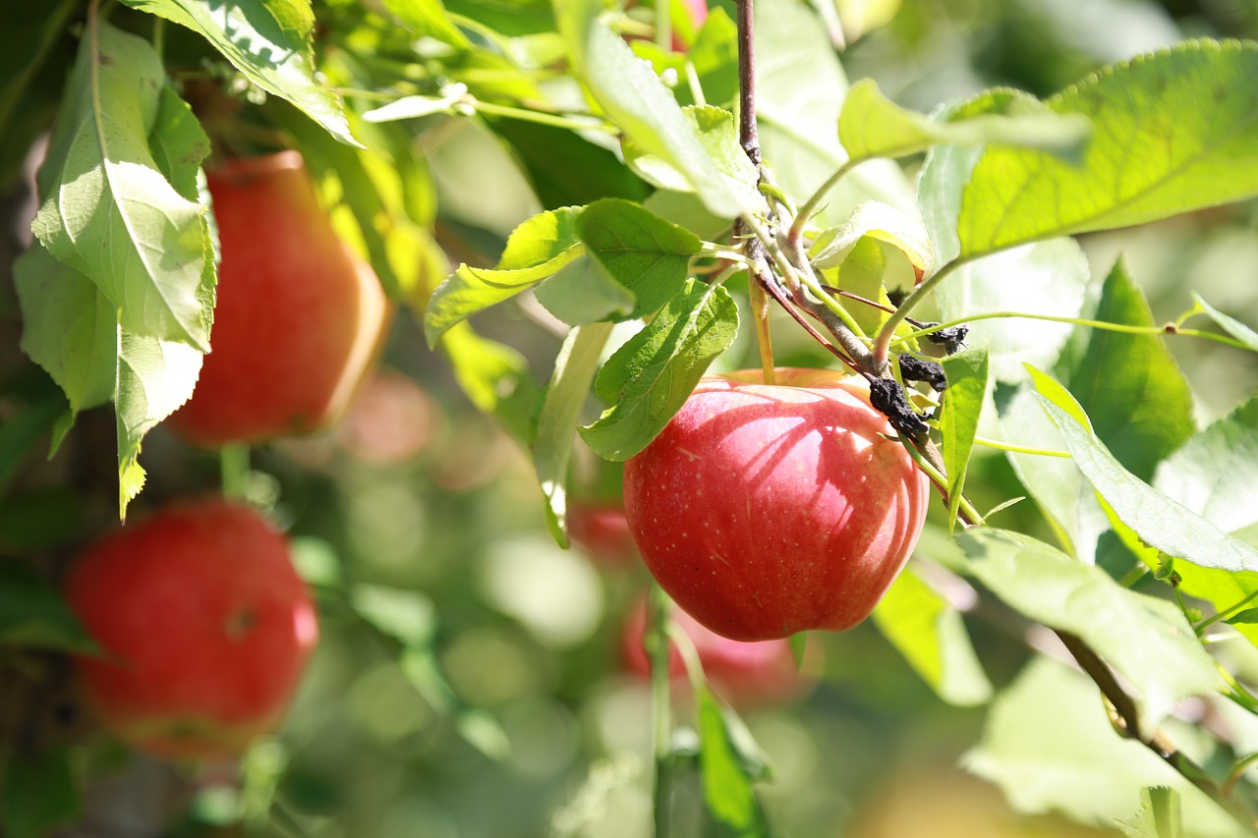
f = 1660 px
If I'm looking through this camera, how far away is the sunlit leaf seen at (130, 191)? Answer: Approx. 32.6 centimetres.
What's the real length of the out-of-focus apple seen at (281, 309), longest dimension? Answer: Approx. 7.8 centimetres.
